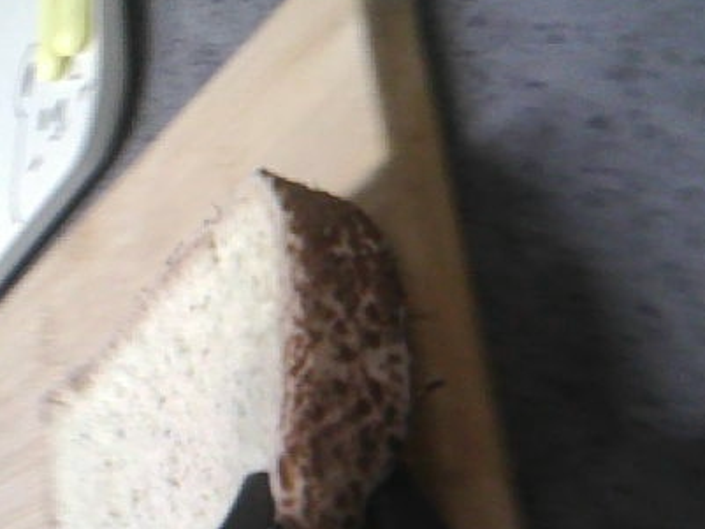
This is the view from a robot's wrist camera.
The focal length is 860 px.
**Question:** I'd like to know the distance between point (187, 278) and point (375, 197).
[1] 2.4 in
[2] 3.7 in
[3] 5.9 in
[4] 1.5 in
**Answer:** 4

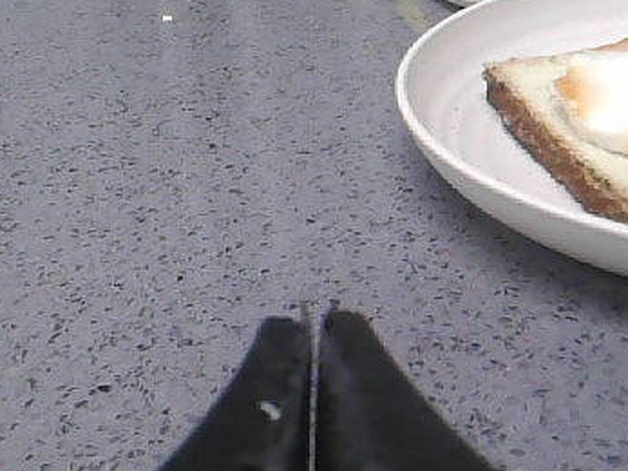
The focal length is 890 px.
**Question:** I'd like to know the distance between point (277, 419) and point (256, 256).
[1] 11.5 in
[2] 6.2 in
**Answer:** 2

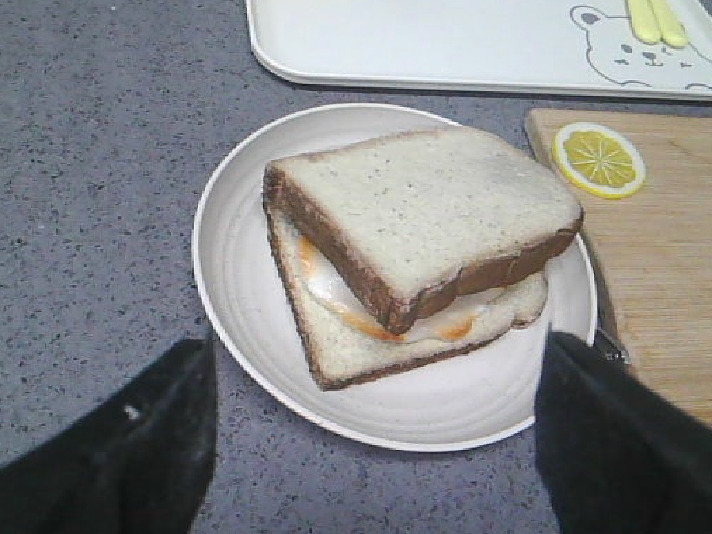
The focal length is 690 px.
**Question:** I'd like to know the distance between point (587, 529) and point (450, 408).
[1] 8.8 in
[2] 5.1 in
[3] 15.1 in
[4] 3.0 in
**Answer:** 1

